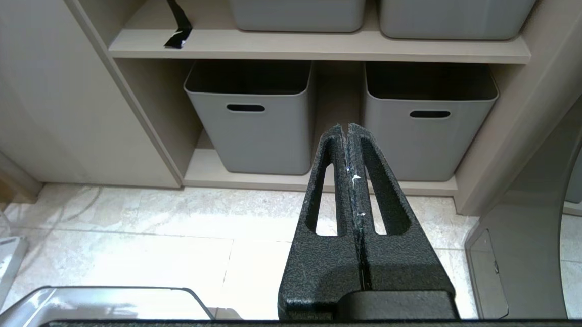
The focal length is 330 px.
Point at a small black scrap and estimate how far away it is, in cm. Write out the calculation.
Pixel: (181, 31)
Edge pixels: (177, 48), (180, 6)
Size in pixels = √((180 - 177)² + (48 - 6)²) = 42 px
True size ≈ 8.2 cm
Depth = focal length × true size / size in pixels = 330 × 8.2 / 42 = 64.4 cm
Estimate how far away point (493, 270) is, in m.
0.676
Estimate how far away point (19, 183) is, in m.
0.880
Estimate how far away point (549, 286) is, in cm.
48.5
